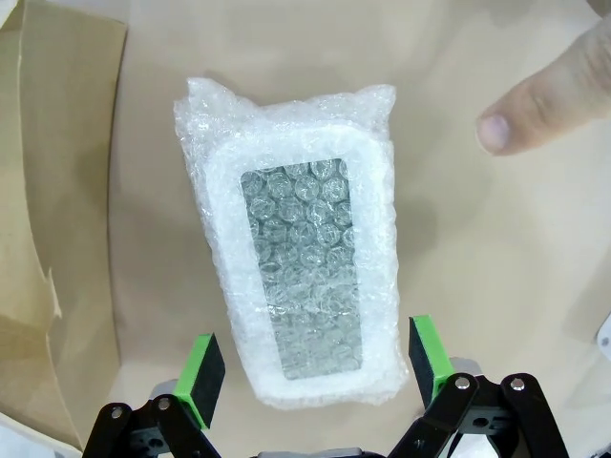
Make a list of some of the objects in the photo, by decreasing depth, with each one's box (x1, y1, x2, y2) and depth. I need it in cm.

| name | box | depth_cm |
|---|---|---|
| bubble wrapped white box | [175, 78, 407, 408] | 13.1 |
| brown paper bag | [0, 1, 126, 448] | 9.8 |

